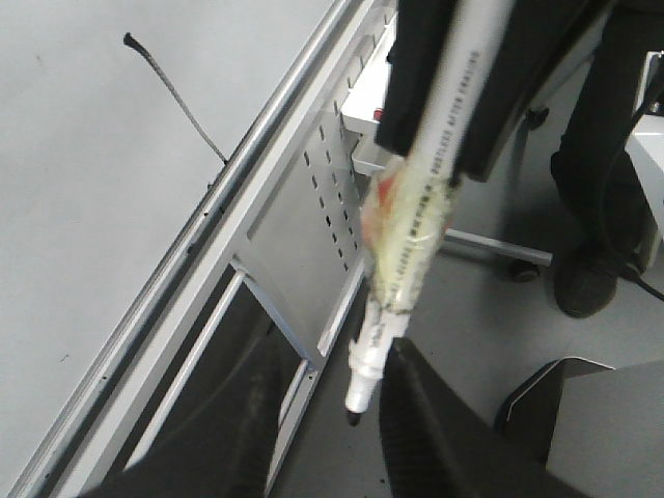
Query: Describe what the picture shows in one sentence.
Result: A white marker-like object with a dark tip is held up close to the camera, with a pale flat panel, a slotted panel and a grey floor behind it.
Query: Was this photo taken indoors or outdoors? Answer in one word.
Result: Indoors
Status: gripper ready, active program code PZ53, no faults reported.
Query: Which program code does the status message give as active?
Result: PZ53
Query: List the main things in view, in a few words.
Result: white marker, black gripper fingers, pale flat panel, slotted panel, casters
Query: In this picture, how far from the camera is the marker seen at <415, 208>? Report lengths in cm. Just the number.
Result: 9
